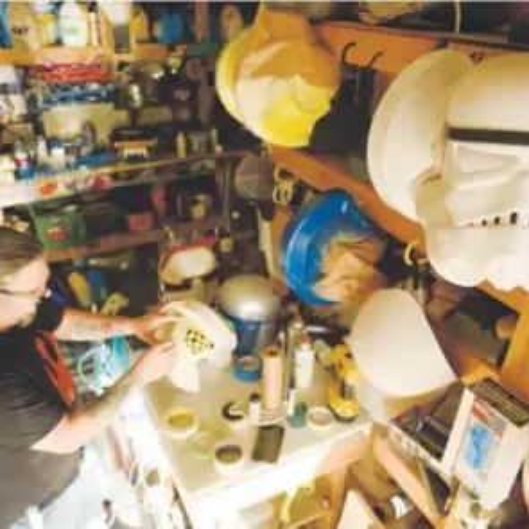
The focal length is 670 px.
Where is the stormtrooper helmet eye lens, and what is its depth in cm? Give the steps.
Pixel: (481, 160)
Edges: (456, 158), (515, 162)
Span in pixels = √((515 - 456)² + (162 - 158)²) = 59 px
Physical span ≈ 7.8 cm
Depth = focal length × physical span / span in pixels = 670 × 7.8 / 59 = 88.6 cm
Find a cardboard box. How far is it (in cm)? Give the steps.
Pixel: (488, 442)
Edges: (483, 506), (495, 382)
Span in pixels = √((495 - 483)² + (506 - 382)²) = 125 px
Physical span ≈ 22.6 cm
Depth = focal length × physical span / span in pixels = 670 × 22.6 / 125 = 121.1 cm
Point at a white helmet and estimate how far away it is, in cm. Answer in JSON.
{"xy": [515, 167], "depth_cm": 86.5}
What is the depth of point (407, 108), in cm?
108.1
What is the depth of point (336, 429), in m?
1.677
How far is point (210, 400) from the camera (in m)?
1.759
